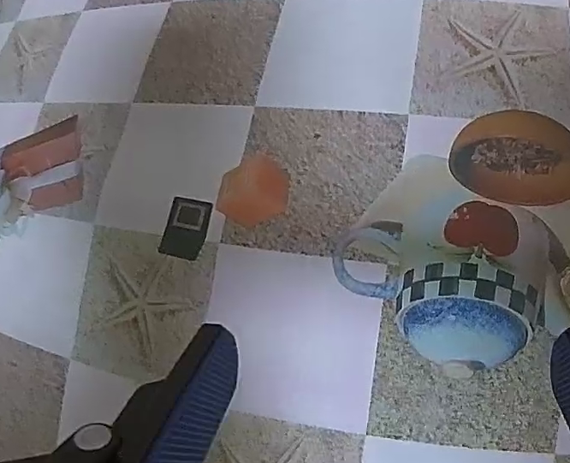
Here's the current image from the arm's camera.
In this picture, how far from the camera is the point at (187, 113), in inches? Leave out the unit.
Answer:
9.2
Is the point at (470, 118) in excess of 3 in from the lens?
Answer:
Yep.
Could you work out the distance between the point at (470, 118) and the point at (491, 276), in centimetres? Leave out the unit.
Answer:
6.4
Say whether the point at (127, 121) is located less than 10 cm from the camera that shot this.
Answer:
Nope.
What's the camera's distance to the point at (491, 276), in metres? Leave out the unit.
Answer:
0.174
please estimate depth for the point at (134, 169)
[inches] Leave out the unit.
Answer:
9.2
